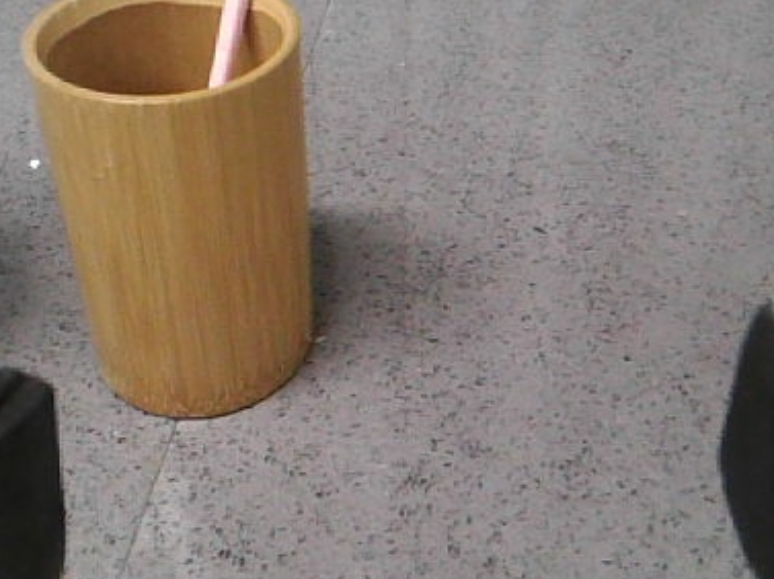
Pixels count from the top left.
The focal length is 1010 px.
Input: which way should the gripper go, right or left, to give the tan bamboo cylinder more room?
Output: Right
Input: fingertips short of the tan bamboo cylinder after moving the gripper 9 cm forward? True or false?
Output: True
